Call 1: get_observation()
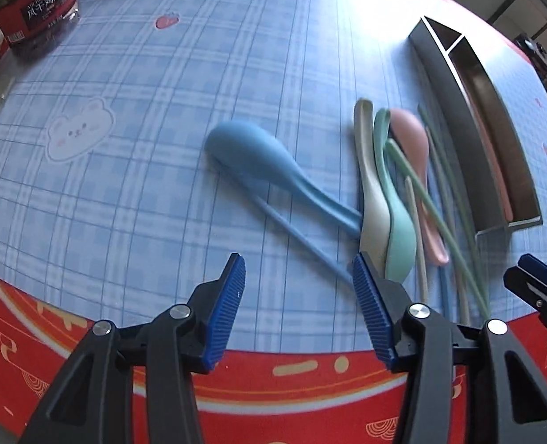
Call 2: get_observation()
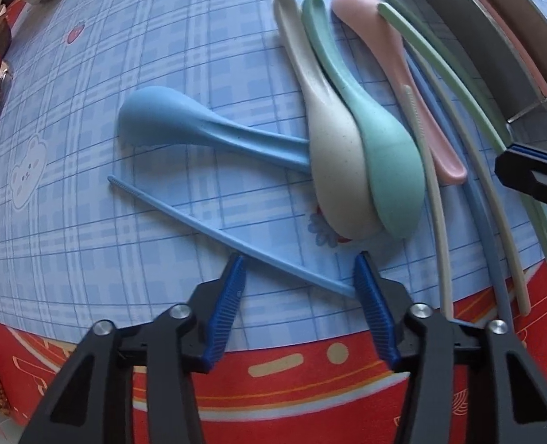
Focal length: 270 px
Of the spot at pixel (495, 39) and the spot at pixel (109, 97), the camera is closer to the spot at pixel (495, 39).
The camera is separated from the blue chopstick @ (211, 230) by 13.4 centimeters.
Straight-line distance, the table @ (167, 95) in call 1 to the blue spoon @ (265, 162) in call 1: 9.9 centimeters.
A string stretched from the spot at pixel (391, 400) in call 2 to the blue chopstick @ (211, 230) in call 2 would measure 13.6 centimeters.
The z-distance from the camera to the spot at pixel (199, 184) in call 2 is 13.7 centimeters.
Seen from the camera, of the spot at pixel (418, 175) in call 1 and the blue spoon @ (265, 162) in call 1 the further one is the spot at pixel (418, 175) in call 1.
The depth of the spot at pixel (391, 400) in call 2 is 11.9 centimeters.
